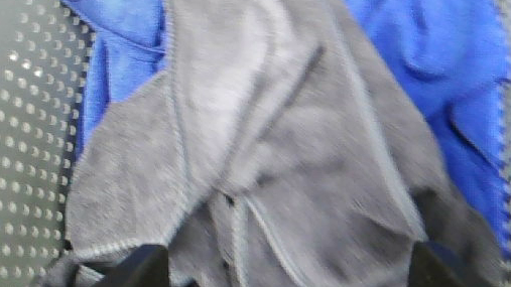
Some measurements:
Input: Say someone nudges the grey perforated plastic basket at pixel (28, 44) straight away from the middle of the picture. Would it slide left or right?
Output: left
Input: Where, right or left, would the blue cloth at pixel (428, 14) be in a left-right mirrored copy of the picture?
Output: left
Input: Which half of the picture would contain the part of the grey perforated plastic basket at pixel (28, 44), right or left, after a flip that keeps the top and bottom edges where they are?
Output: right
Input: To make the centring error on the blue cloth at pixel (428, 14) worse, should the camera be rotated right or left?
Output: left
